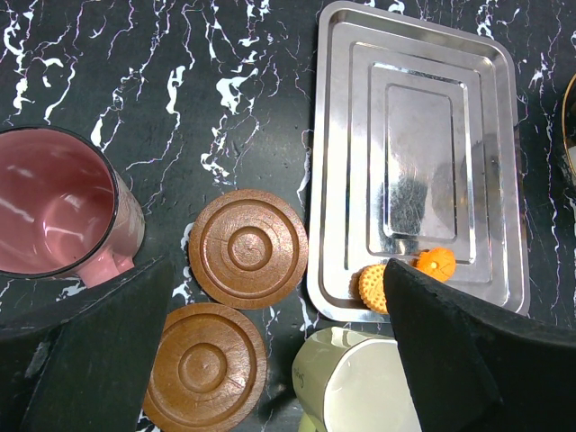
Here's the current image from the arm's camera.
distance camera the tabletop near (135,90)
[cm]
33.1 cm.
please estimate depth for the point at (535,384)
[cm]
6.2 cm.
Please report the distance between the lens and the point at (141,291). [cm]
11.4 cm.
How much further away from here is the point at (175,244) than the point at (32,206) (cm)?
5.2 cm.
